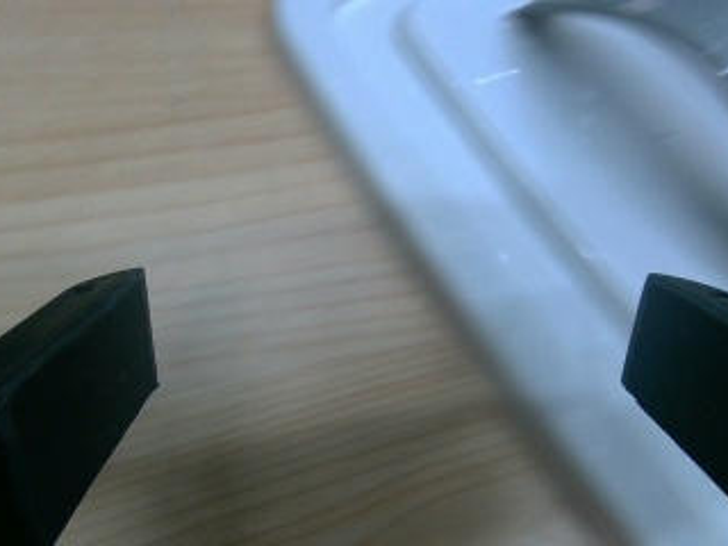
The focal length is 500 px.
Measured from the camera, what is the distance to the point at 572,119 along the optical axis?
6.36 inches

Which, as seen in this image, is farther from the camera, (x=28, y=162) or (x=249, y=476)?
(x=28, y=162)

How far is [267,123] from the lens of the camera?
0.16 meters

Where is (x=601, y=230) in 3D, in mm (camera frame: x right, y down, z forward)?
(66, -12, 140)

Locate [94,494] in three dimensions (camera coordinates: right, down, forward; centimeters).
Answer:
(-6.4, 5.3, 11.4)

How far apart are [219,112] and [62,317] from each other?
0.11 m

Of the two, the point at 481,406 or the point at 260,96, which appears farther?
the point at 260,96

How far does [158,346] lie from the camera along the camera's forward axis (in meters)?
0.13

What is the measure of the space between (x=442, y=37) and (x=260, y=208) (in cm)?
9.2

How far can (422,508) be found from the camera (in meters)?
0.12

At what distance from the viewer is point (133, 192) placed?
0.475 feet

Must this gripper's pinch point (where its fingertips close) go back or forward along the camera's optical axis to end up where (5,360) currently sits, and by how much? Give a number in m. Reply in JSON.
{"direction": "back", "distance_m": 0.056}

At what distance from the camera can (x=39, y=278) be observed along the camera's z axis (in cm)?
13.3

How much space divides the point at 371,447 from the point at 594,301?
0.07 meters

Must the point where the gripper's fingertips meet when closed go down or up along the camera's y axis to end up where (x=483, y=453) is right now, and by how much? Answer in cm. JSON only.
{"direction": "down", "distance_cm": 3.8}

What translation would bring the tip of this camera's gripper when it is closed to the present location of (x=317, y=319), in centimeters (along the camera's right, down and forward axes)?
(-1.8, 0.5, 2.1)

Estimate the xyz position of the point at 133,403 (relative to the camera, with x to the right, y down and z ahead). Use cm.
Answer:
(-3.9, 2.2, 8.2)

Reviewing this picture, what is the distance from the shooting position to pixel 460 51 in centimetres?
17.4

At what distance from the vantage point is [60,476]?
63 mm

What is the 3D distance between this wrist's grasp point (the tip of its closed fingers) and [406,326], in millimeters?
24

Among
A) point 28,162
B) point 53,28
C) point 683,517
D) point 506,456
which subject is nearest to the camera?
point 683,517

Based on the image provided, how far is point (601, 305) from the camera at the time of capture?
137mm

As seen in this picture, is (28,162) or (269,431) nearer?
(269,431)

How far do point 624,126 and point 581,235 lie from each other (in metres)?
0.05

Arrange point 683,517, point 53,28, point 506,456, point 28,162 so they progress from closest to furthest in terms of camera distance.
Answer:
point 683,517
point 506,456
point 28,162
point 53,28

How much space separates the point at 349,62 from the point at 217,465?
133 millimetres

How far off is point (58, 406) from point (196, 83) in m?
0.13
